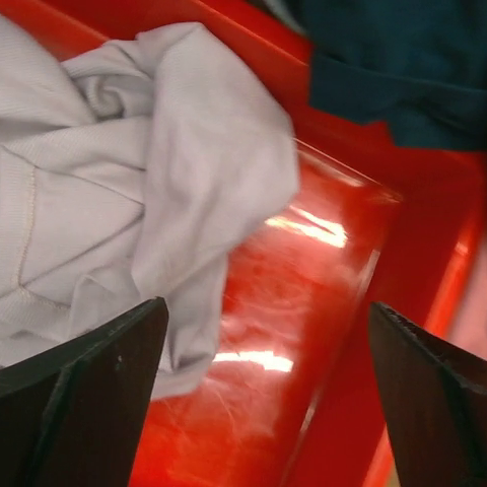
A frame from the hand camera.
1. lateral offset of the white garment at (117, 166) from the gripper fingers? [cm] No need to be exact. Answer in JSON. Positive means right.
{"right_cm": -8}
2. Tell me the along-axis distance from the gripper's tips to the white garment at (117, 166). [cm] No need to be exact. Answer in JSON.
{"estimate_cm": 9}
